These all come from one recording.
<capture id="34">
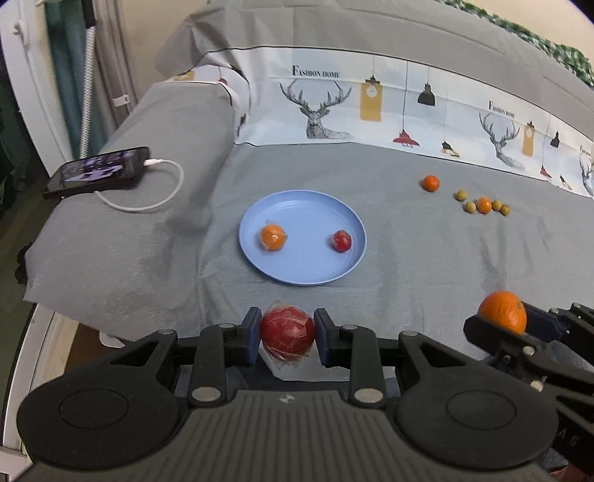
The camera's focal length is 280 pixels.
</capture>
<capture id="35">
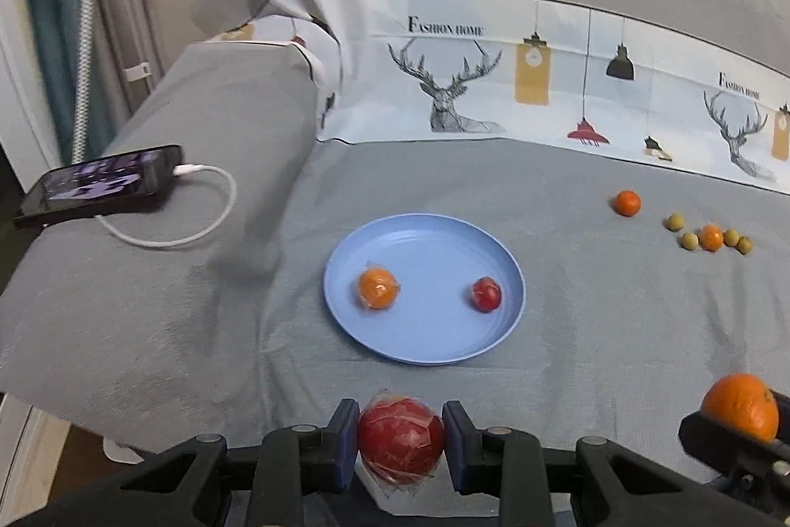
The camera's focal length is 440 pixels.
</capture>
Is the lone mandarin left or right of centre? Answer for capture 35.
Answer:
right
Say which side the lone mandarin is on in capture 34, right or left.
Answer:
right
